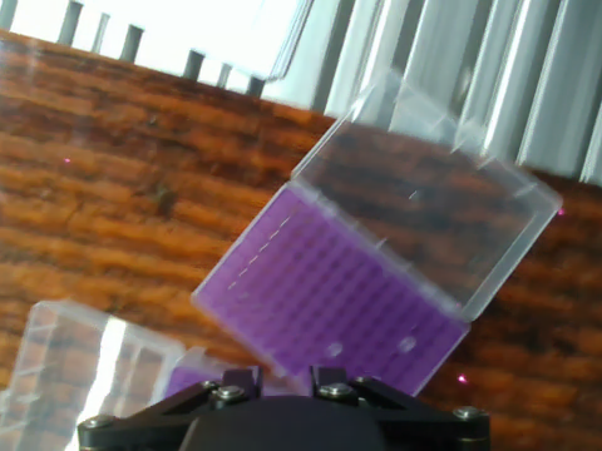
**Question:** depth from camera for the spot at pixel (228, 123)
Give it in inches.
**Answer:** 13.4

**Question:** Looking at this photo, what's the depth of the spot at pixel (528, 177)? Give it in inches.
**Answer:** 12.6

**Question:** I need to know if the spot at pixel (527, 385) is closer than 7.1 in to the camera. Answer yes or no.
**Answer:** no

**Question:** What's the camera depth reading for the spot at pixel (297, 21)? Give it in inches.
**Answer:** 13.4

**Question:** For this image, determine the depth of the spot at pixel (503, 363). Give it in inches.
**Answer:** 13.4

